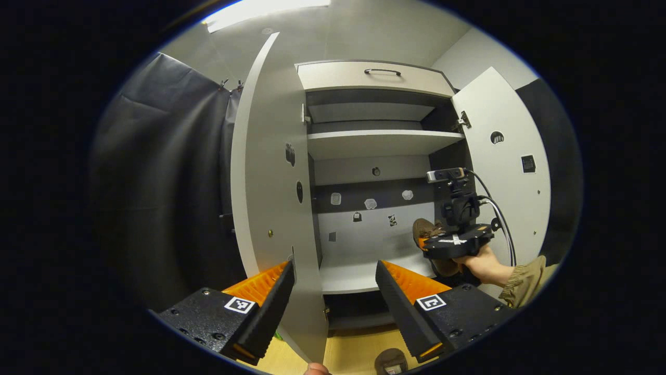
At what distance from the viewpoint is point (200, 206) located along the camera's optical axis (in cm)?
53.0

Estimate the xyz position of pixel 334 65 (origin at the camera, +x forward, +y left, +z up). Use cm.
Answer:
(40.3, -0.5, 46.0)

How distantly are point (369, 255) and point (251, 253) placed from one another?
1.804 ft

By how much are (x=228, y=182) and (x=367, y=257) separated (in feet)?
2.27

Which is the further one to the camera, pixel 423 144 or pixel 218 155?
pixel 218 155

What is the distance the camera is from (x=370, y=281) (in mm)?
407

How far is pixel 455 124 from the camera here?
40.6cm

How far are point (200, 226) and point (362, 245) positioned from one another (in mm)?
668

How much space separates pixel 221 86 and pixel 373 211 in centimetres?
119.0

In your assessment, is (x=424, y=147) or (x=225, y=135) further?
(x=225, y=135)

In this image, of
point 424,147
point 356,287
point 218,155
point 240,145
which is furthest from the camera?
point 218,155

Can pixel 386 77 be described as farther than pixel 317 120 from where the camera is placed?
No

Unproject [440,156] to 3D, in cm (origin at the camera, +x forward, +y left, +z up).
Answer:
(51.8, -40.2, 13.9)

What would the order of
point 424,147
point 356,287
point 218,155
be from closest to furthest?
point 356,287
point 424,147
point 218,155

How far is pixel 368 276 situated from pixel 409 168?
46.3 cm

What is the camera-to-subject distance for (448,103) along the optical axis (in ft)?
1.35

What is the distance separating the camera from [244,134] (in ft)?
0.40

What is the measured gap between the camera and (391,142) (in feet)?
1.48

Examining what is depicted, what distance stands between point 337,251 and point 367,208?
0.22 m

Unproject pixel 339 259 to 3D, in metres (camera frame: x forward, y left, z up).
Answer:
(0.570, -0.025, -0.297)

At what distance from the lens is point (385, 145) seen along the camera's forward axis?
47.9cm

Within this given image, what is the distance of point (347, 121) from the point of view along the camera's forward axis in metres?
0.64

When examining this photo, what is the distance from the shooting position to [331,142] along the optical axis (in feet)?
1.44
